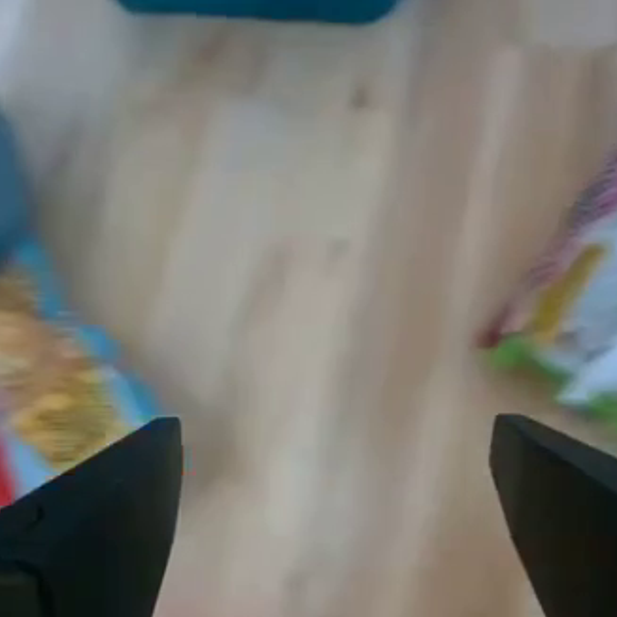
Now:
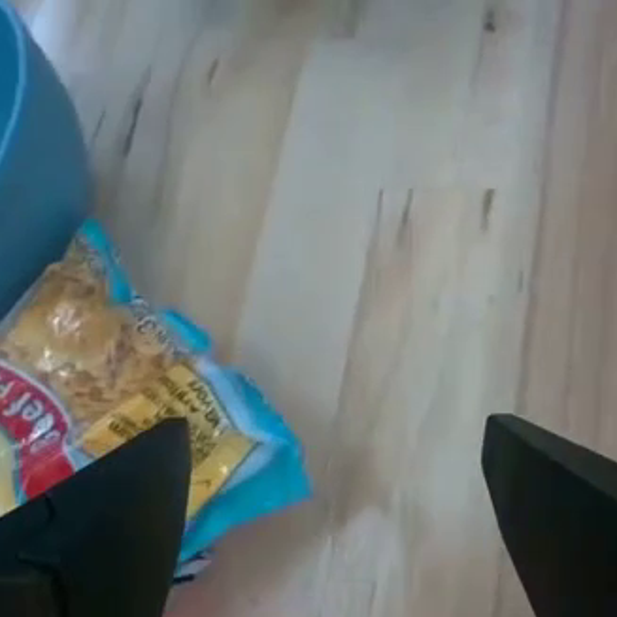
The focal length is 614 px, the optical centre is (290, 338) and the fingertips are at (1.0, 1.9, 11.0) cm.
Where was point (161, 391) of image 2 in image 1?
[75, 388]
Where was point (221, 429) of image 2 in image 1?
[118, 420]
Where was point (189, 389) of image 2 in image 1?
[96, 388]
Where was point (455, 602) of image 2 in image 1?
[275, 549]
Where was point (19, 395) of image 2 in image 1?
out of view
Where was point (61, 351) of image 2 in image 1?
out of view
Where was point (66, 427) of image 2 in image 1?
out of view
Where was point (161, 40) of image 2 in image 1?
[96, 73]
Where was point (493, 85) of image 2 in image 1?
[358, 156]
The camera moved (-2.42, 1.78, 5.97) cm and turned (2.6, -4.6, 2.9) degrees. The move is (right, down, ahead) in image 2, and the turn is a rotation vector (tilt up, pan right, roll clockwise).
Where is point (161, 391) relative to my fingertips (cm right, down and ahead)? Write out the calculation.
In image 1: (75, 388)
Lens distortion: small
With the camera's turn undone = (75, 388) rotated by (-2.6, 4.6, -2.9) degrees = (131, 424)
Disparity in y = 424 − 391 = 33 px
Pixels from centre = 424 − 338 = 86 px
Depth = (focal length × move down − pixels from centre × move ahead) ÷ disparity = (614 × 1.78 − 86 × 5.97) ÷ 33 = (1092.92 − 513.42) ÷ 33 = 579.5 ÷ 33 = 17.6 cm
Right of the camera = (x − centre x) × depth ÷ focal length = (161 − 290) × 17.6 ÷ 614 = -3.7 cm
Down from the camera = (y − centre y) × depth ÷ focal length = (391 − 338) × 17.6 ÷ 614 = 1.5 cm
Offset = (right, down, depth) − fingertips = (-3.7, 1.5, 17.6) − (1.0, 1.9, 11.0) = (-4.7, -0.4, 6.6) cm
Is that point where the fingertips would close? no
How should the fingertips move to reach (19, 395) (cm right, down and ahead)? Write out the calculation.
In image 1: out of view, so can't triangulate
Estimated depth ≈ 18.3 cm
Right of the camera = (x − centre x) × depth ÷ focal length = (19 − 290) × 18.3 ÷ 614 = -8.1 cm
Down from the camera = (y − centre y) × depth ÷ focal length = (395 − 338) × 18.3 ÷ 614 = 1.7 cm
Offset = (right, down, depth) − fingertips = (-8.1, 1.7, 18.3) − (1.0, 1.9, 11.0) = (-9.1, -0.2, 7.3) cm
Is that point where the fingertips would close? no
